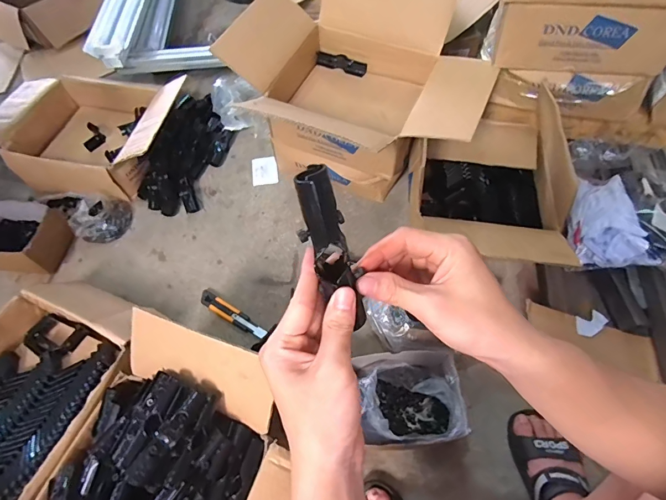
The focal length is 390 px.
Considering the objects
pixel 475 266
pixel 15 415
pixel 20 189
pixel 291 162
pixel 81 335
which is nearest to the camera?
pixel 475 266

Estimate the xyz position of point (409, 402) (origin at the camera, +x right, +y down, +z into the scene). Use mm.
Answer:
(146, 292, 756)

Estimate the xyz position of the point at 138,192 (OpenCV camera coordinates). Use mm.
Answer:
(-508, -150, 1026)

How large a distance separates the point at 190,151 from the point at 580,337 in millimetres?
1004

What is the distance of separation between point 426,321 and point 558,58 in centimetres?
74.4

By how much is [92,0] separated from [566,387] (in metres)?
1.744

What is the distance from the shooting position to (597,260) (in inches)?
32.24

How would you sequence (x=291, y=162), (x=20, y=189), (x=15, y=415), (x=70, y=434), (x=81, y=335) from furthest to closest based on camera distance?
1. (x=20, y=189)
2. (x=291, y=162)
3. (x=81, y=335)
4. (x=15, y=415)
5. (x=70, y=434)

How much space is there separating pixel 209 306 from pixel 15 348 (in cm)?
37.4

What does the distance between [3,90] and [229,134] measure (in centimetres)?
85.3

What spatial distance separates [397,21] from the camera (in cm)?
87.2

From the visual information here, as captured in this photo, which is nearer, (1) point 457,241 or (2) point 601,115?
(1) point 457,241

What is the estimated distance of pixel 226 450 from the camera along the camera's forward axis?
0.593 meters

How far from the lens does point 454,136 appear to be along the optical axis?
74.4 cm

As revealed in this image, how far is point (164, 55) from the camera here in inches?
44.82

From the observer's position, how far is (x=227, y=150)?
110.2 cm

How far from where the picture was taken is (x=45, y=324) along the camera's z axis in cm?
81.5

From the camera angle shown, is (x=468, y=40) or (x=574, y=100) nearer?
(x=574, y=100)

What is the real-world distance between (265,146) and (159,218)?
13.98 inches

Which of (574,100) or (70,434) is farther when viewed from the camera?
(574,100)

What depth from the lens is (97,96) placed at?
1.100m

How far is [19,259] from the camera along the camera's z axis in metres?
0.881

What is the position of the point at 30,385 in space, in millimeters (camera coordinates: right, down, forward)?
(-569, 255, 740)
